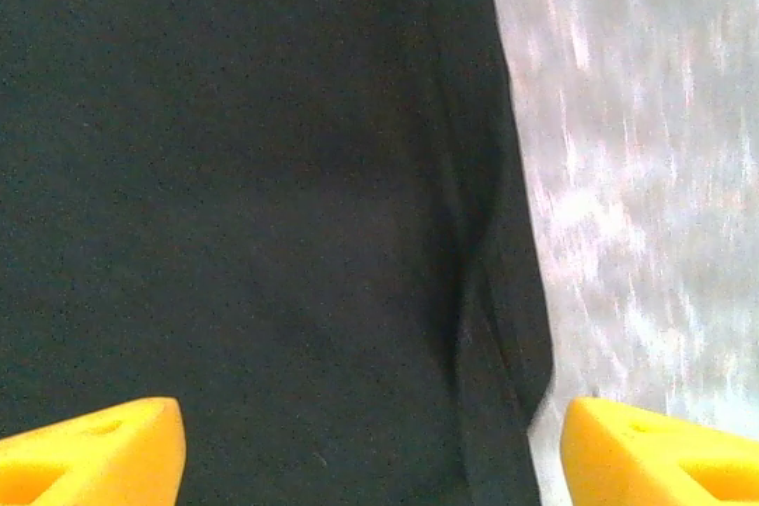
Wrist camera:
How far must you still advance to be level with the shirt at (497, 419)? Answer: about 80 millimetres
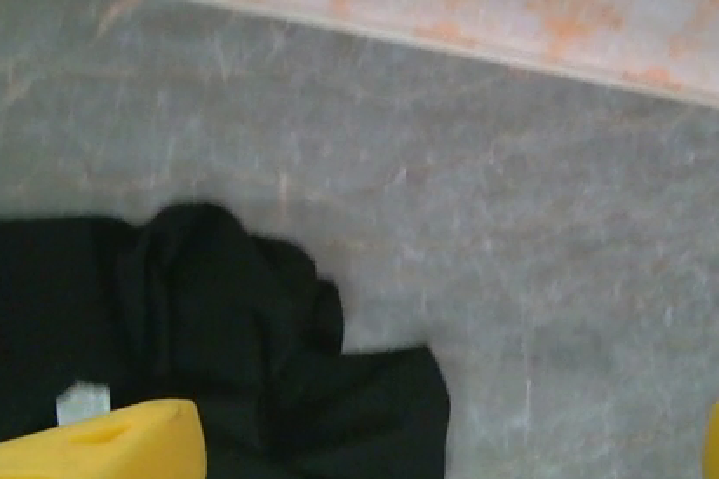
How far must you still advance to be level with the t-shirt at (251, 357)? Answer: about 177 millimetres
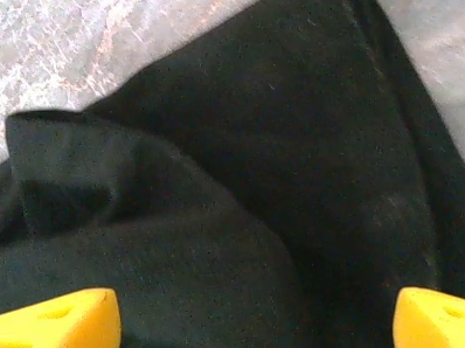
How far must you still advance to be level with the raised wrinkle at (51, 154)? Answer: about 58 millimetres
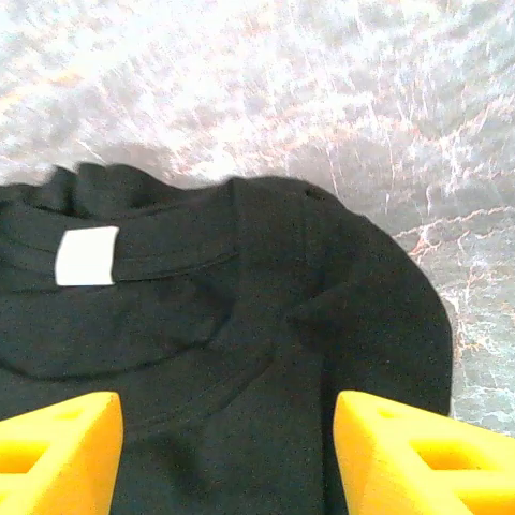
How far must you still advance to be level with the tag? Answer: about 103 millimetres
